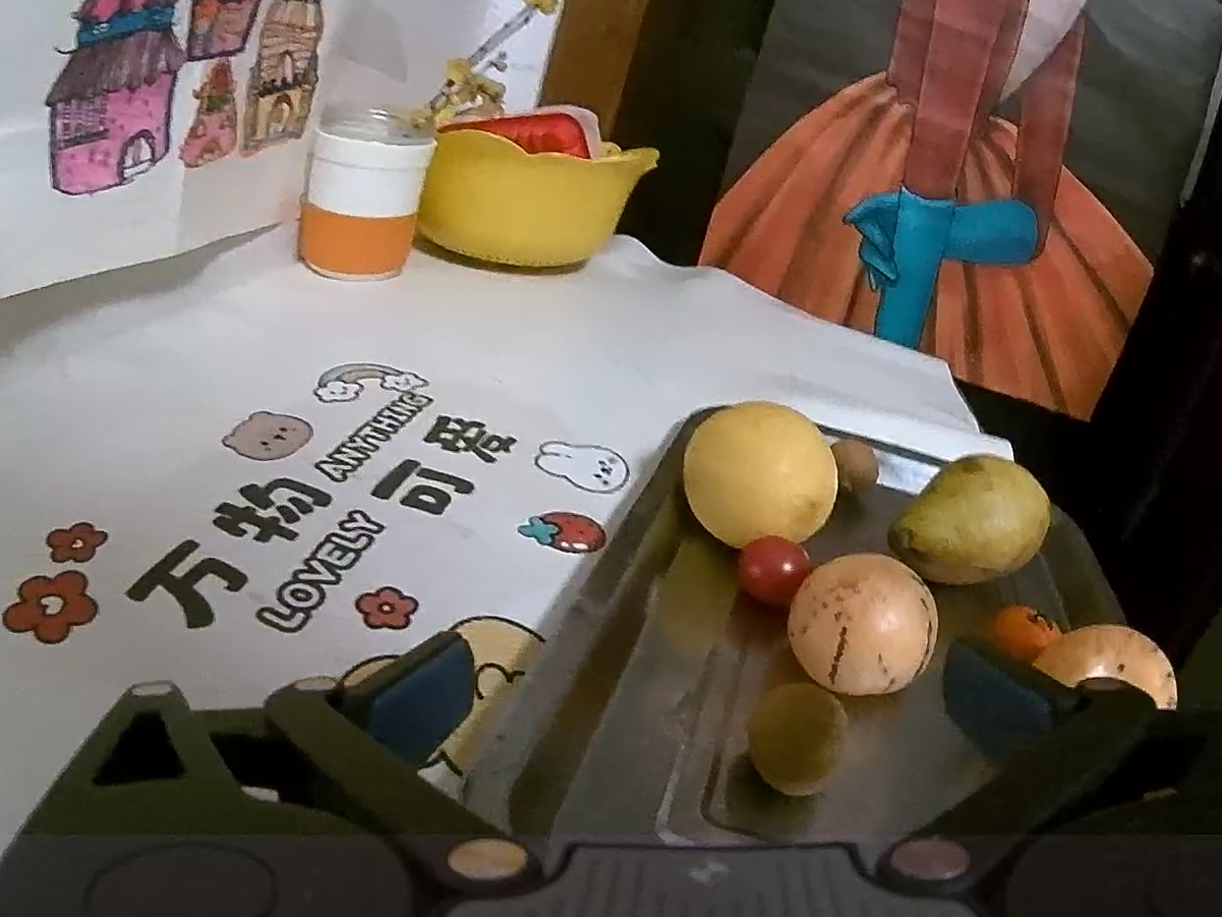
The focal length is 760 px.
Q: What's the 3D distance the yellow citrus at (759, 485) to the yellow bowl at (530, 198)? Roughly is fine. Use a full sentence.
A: The segment joining the yellow citrus at (759, 485) and the yellow bowl at (530, 198) has a length of 326 mm.
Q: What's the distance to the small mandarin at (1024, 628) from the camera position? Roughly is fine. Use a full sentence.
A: From where the picture was taken, the small mandarin at (1024, 628) is about 241 mm away.
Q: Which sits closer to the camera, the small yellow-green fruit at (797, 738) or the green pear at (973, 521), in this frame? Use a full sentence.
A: Of the small yellow-green fruit at (797, 738) and the green pear at (973, 521), the camera is closer to the small yellow-green fruit.
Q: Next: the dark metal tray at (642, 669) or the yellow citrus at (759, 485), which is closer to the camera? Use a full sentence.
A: Of the yellow citrus at (759, 485) and the dark metal tray at (642, 669), the one nearer the lens is the dark metal tray.
